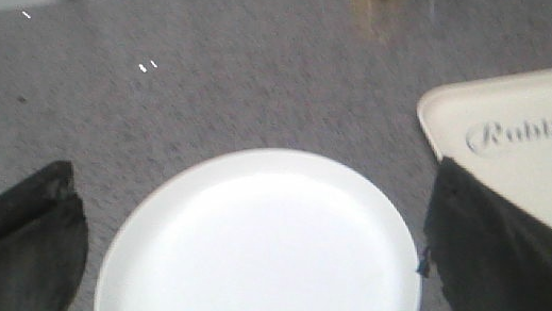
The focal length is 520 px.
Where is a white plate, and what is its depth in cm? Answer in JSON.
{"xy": [267, 255], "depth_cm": 33.4}
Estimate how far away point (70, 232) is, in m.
0.094
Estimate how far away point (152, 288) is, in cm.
32.5
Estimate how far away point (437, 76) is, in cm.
45.2
